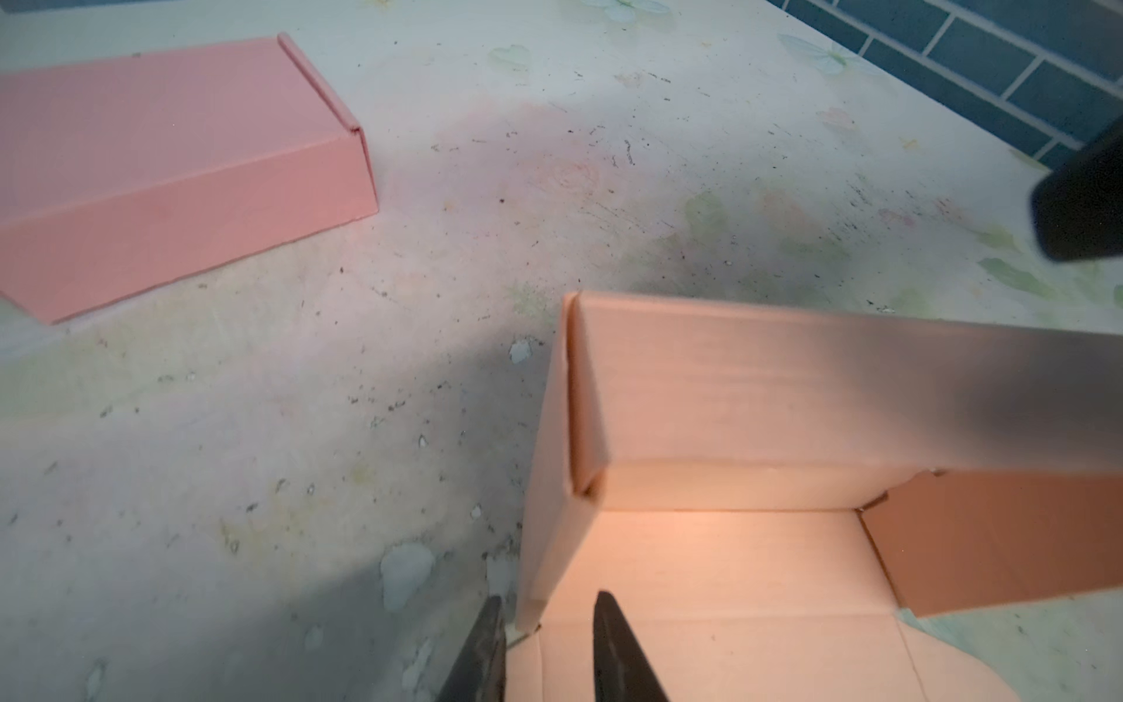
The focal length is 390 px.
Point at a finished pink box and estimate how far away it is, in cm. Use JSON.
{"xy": [170, 164], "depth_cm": 16.6}
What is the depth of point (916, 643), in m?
0.15
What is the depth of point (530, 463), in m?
0.17
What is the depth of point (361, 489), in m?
0.15
